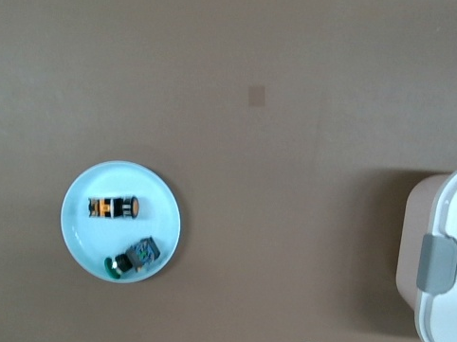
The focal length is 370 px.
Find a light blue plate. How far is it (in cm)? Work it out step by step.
Pixel: (93, 239)
Endpoints: (77, 178), (164, 265)
Size in pixels = sqrt((164 - 77)^2 + (265 - 178)^2) = 123 px
Actual size: about 18.6 cm
Distance from the camera = focal length * actual size / size in pixels = 370 * 18.6 / 123 = 56.0 cm
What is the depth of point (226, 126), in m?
0.540
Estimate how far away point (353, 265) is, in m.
0.555
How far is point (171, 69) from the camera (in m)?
0.535
